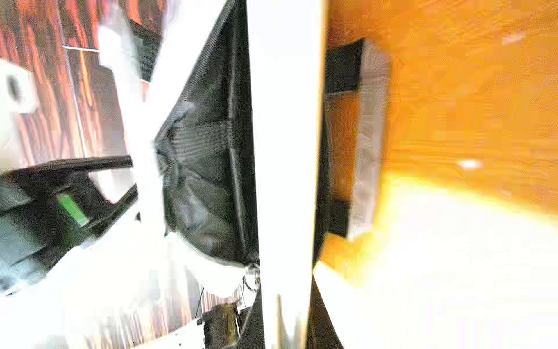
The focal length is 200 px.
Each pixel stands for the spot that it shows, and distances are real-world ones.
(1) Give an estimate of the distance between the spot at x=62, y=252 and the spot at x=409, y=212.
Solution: Approx. 25.6 cm.
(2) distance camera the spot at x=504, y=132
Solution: Approx. 9.7 cm.
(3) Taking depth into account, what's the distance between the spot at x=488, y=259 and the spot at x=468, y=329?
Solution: Approx. 4.7 cm.
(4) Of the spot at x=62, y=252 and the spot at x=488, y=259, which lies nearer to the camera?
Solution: The spot at x=488, y=259.
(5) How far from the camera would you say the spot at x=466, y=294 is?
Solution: Approx. 11.9 cm.
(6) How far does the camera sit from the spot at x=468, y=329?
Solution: Approx. 12.0 cm.
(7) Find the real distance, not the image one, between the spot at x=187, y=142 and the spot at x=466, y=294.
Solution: Approx. 22.9 cm.
